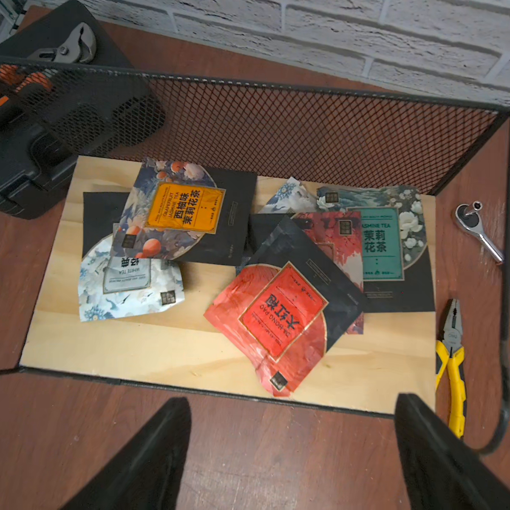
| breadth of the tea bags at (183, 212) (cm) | 9.7 |
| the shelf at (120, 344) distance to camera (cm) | 20.7 |
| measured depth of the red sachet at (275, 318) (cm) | 20.0 |
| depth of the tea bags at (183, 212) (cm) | 21.8 |
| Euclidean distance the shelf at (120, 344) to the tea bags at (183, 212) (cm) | 10.0 |
